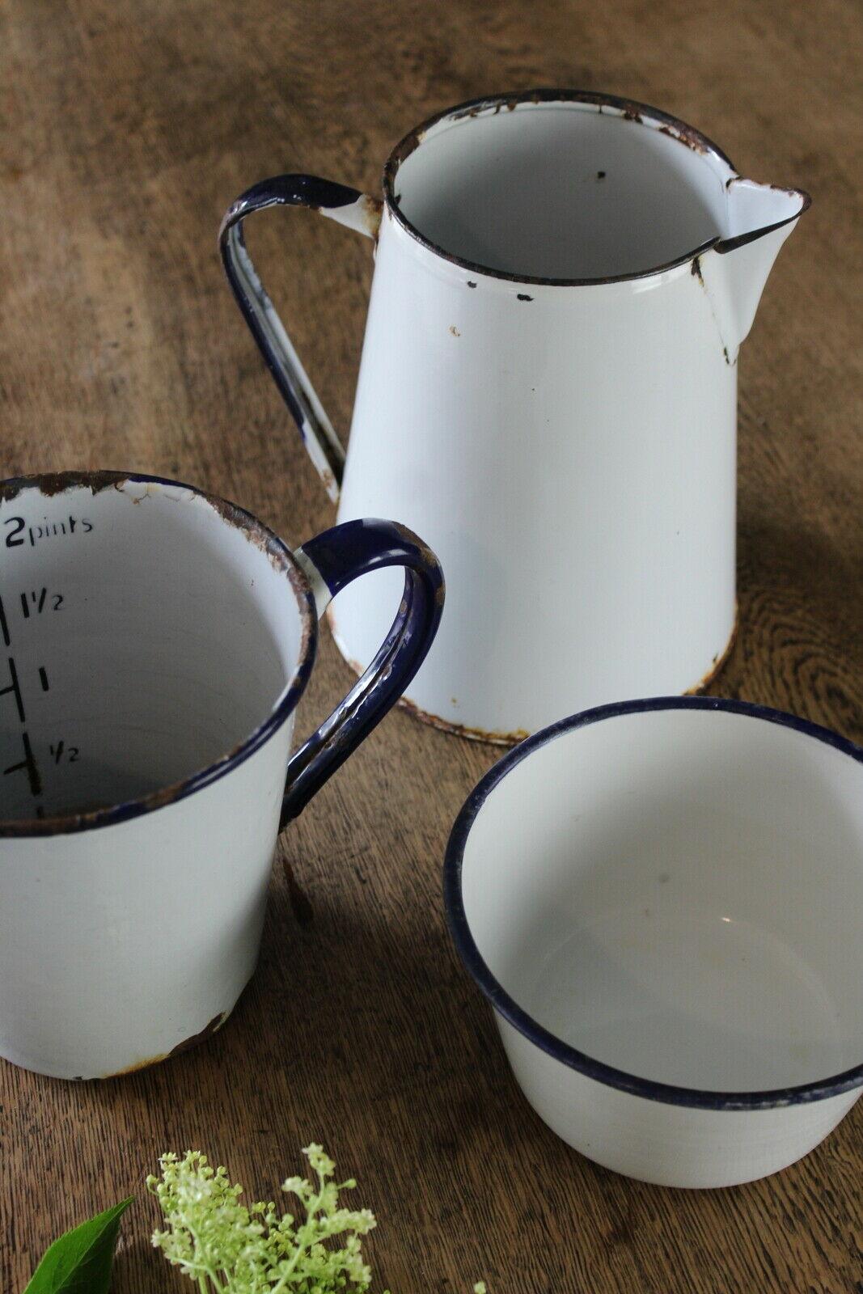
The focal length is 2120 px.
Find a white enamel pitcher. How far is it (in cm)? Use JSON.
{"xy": [543, 395], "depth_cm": 68.5}
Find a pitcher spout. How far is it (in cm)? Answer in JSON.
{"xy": [746, 252], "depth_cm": 68.9}
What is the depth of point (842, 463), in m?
0.87
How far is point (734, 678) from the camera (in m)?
0.79
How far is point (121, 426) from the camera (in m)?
0.88
